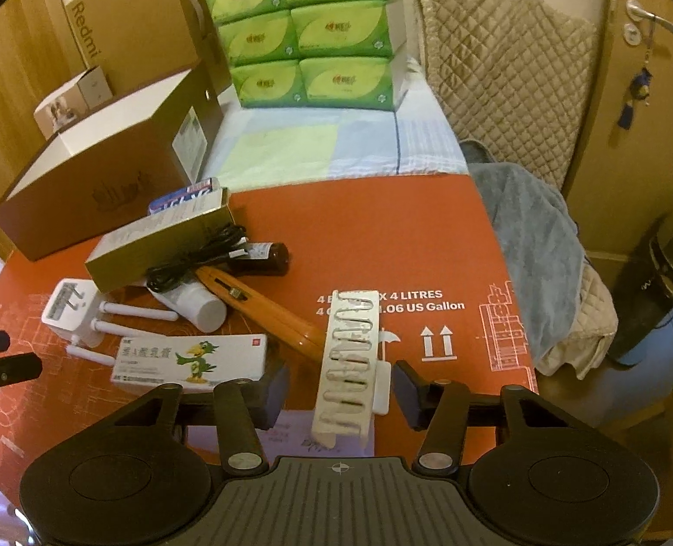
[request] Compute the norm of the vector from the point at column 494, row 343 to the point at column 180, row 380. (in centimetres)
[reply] approximately 20.8 cm
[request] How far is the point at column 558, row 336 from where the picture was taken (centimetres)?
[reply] approximately 51.0 cm
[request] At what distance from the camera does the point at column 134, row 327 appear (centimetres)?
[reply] approximately 24.6 cm
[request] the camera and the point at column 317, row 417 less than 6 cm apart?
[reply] no
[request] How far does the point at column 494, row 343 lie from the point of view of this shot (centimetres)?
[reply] approximately 19.8 cm
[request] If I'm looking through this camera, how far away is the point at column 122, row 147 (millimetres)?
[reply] approximately 266 mm
